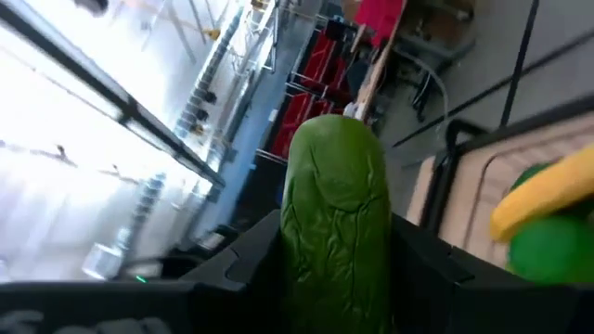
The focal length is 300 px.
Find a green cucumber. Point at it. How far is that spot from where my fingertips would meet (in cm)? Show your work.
Where the fingertips would meet: pixel (327, 219), depth: about 10.9 cm
Green cucumber: pixel (336, 231), depth: about 8.1 cm
Ahead = object depth - fingertip depth = 8.1 - 10.9 = -2.8 cm
Right of the fingertips: about 0.0 cm
Down from the fingertips: about -0.2 cm
Total distance = sqrt(ahead^2 + right^2 + down^2) = sqrt((-2.8)^2 + 0.0^2 + (-0.2)^2) = 2.8 cm
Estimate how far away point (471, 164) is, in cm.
65.9
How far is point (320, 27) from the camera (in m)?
5.140
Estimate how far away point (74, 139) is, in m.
2.726
